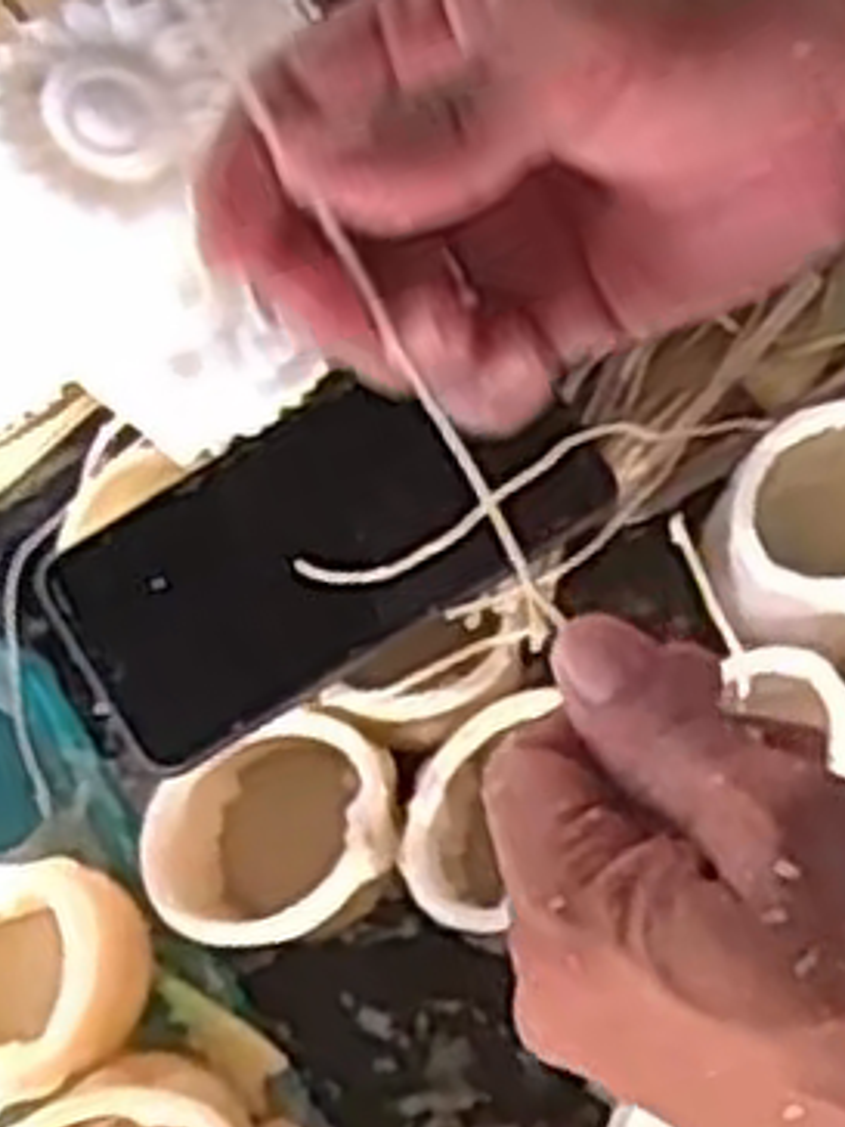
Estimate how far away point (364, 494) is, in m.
0.567
